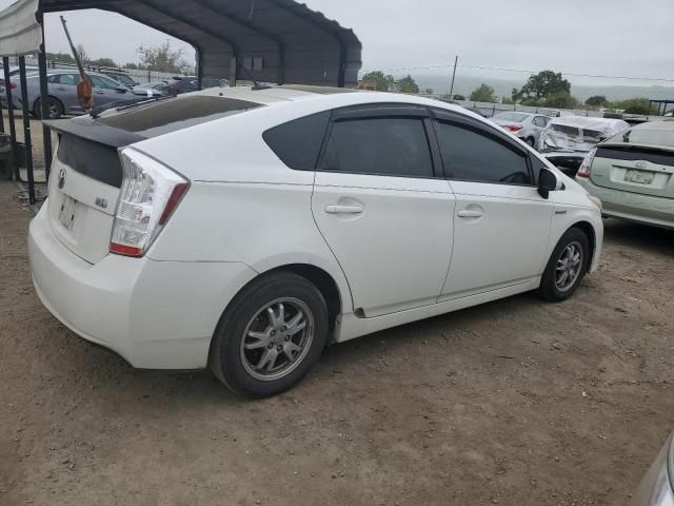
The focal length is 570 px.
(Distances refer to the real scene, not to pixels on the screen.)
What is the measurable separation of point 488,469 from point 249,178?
1.74 m

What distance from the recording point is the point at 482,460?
268 cm

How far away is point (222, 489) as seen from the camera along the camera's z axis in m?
2.34

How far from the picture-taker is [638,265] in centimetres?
615

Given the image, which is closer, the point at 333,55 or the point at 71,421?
the point at 71,421

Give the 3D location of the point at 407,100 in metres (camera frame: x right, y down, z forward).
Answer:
(0.43, -0.93, 3.47)

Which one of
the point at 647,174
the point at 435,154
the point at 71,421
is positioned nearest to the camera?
the point at 71,421

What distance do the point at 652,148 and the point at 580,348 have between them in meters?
3.55

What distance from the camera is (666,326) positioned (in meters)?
4.48

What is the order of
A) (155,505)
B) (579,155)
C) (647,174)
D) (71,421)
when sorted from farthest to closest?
(579,155) → (647,174) → (71,421) → (155,505)

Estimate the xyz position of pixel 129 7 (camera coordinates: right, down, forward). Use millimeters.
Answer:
(-2724, -3206, 7414)

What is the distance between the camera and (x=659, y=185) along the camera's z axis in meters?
6.21

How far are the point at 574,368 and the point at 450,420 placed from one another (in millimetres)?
1176

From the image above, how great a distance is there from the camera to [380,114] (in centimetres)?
330

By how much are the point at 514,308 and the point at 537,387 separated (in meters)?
1.27

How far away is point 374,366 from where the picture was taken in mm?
3449

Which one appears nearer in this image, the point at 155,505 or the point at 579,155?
the point at 155,505

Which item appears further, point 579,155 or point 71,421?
point 579,155

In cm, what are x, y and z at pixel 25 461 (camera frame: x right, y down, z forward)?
(-132, 88, 240)

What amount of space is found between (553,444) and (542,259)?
72.5 inches

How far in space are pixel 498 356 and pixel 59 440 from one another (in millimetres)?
2598

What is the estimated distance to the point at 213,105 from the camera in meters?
3.13

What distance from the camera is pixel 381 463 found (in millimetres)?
2584
